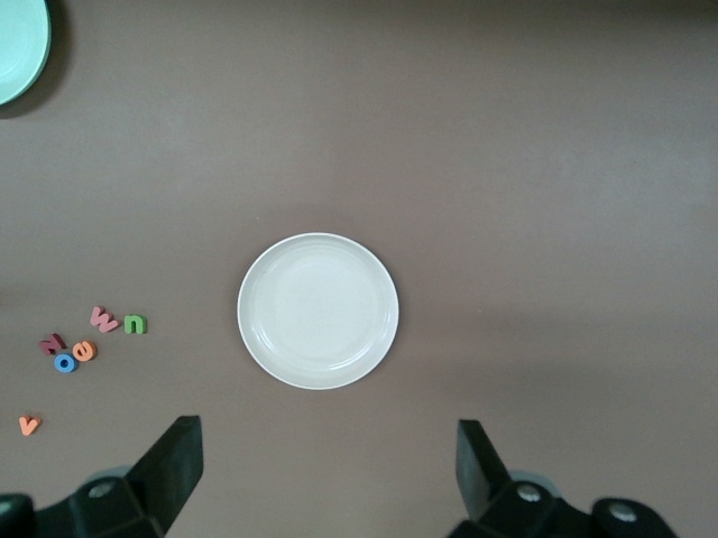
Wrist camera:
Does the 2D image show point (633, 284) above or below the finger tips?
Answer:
above
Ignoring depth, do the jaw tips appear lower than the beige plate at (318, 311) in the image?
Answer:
yes
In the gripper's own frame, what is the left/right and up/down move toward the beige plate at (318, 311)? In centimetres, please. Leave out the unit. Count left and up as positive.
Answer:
[4.1, -3.7]
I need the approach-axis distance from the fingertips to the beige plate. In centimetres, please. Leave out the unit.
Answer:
39.0
